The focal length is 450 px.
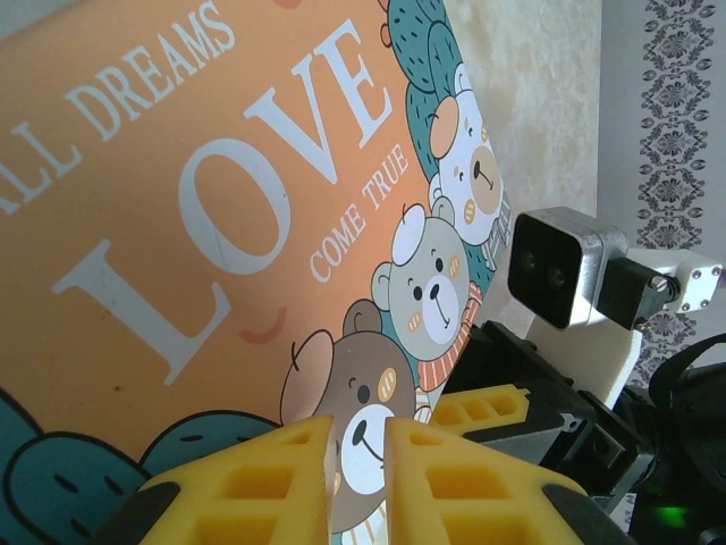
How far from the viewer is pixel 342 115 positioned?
103 mm

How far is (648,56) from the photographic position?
56.9cm

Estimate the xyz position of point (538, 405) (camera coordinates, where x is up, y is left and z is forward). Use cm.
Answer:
(-4.7, -6.6, 16.1)

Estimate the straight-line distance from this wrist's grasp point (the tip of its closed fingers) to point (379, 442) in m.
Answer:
0.026

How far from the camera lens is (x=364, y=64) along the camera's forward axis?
0.108 m

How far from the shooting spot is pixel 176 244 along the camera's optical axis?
7.4cm

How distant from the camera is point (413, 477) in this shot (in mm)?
66

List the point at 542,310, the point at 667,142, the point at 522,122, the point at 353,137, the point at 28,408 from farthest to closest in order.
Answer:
1. the point at 667,142
2. the point at 522,122
3. the point at 542,310
4. the point at 353,137
5. the point at 28,408

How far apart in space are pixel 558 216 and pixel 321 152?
0.127 m

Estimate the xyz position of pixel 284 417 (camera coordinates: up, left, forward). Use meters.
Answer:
(-0.029, 0.015, 0.093)

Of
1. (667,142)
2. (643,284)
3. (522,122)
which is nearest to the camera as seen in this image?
(643,284)

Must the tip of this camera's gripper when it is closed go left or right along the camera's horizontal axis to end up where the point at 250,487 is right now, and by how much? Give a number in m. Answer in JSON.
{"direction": "left", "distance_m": 0.018}

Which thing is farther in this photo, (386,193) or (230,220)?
(386,193)

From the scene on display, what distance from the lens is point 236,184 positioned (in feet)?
0.270

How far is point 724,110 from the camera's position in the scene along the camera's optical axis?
0.532m

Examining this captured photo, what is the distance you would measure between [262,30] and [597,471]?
0.184m

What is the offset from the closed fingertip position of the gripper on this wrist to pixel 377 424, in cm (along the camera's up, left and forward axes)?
(-0.5, -0.5, 2.3)

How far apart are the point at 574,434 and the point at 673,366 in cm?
9.1

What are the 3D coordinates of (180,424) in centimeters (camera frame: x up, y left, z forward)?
(-2.5, 3.0, 7.6)

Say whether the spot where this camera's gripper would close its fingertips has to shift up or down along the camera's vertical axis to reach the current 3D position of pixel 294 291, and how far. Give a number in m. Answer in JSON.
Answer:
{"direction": "up", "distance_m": 0.031}

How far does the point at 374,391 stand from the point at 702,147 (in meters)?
0.637

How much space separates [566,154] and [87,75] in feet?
1.606

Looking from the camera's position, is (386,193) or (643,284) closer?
(386,193)

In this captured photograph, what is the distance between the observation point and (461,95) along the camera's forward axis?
14.4 cm

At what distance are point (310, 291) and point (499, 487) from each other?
2.07 inches

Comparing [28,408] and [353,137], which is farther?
[353,137]

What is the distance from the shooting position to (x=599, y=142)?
613mm
